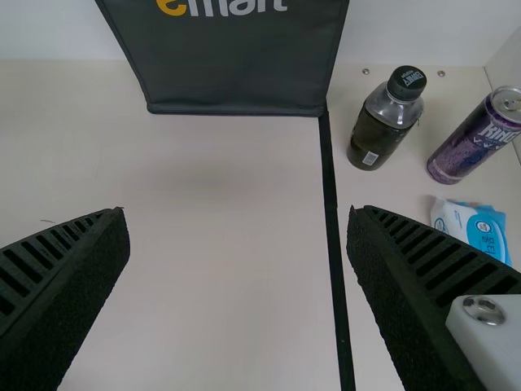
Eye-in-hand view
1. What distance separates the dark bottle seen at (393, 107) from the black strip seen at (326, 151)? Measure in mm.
The direct distance between the dark bottle seen at (393, 107) and the black strip seen at (326, 151) works out to 145 mm.
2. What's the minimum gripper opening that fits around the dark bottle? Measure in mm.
The real width of the dark bottle is roughly 68 mm.
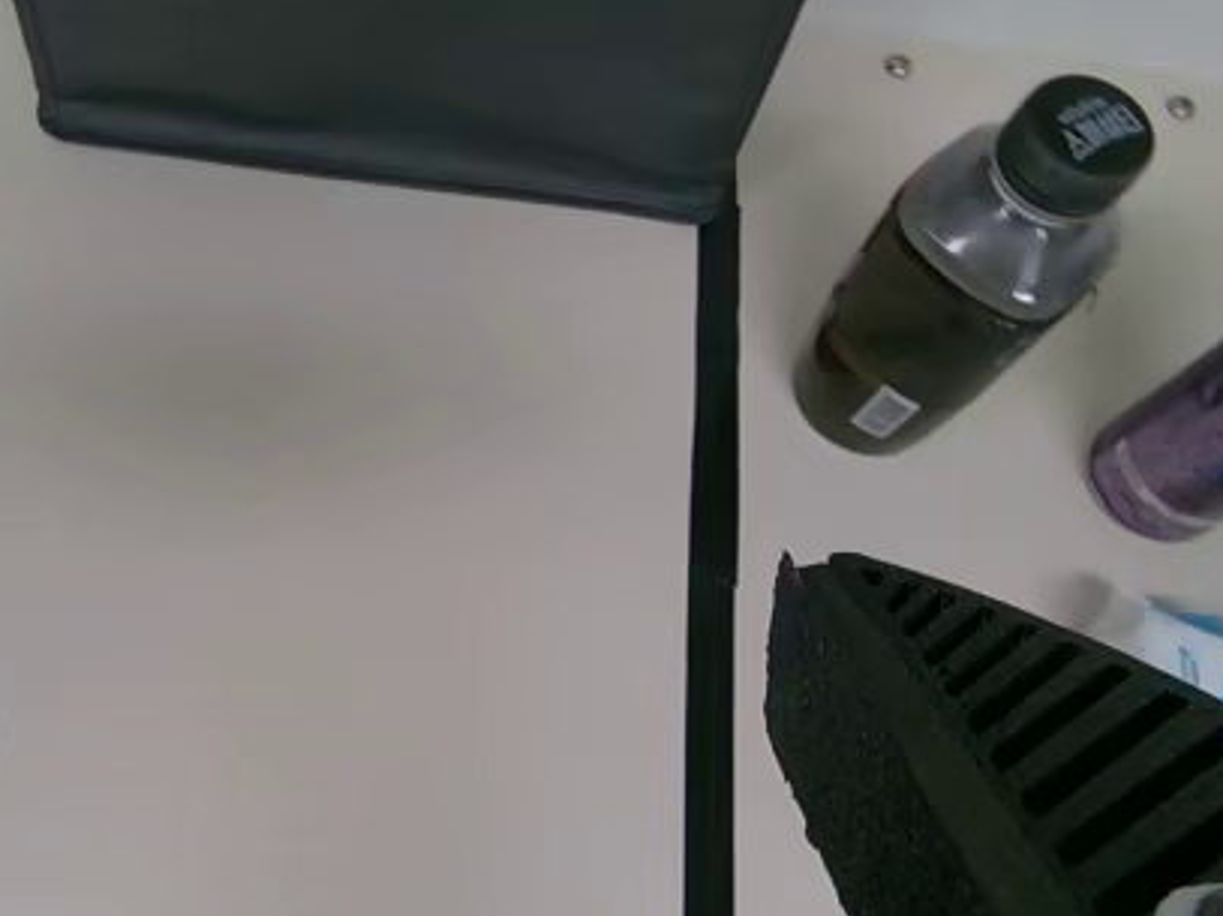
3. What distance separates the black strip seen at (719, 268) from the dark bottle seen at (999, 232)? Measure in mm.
The direct distance between the black strip seen at (719, 268) and the dark bottle seen at (999, 232) works out to 157 mm.
